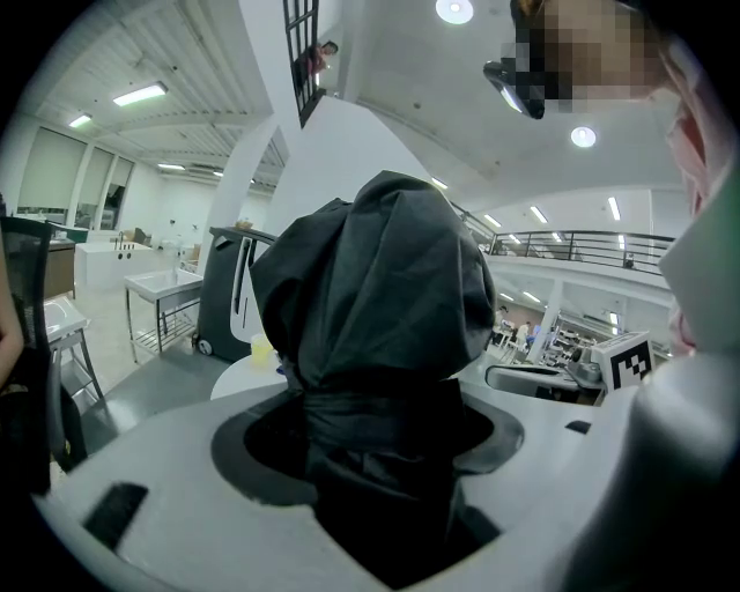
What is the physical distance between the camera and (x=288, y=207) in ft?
7.215

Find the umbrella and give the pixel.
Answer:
(371,289)

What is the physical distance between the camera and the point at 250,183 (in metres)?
1.409

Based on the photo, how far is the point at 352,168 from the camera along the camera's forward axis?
2.239 meters

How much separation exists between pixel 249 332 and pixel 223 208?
1.190 meters

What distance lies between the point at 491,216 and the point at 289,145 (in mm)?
8197

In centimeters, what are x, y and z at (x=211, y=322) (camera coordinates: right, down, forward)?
(-120.1, 20.7, 105.0)

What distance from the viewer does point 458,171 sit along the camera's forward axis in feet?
17.061

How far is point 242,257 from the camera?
3.404 ft

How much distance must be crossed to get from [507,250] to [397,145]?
200.85 inches

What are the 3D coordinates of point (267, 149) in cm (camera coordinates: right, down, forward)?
(-179.6, -256.4, 229.1)

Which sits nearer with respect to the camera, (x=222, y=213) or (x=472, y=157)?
(x=222, y=213)

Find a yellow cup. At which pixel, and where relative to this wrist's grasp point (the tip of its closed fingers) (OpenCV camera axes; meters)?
(263, 346), offset (-0.327, 0.101, 0.356)

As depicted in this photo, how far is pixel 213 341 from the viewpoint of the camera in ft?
3.513

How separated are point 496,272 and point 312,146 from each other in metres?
5.839

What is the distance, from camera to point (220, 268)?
1012mm

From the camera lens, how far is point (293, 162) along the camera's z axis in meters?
2.061

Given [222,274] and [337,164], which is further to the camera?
[337,164]

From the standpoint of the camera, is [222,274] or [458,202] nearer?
[222,274]
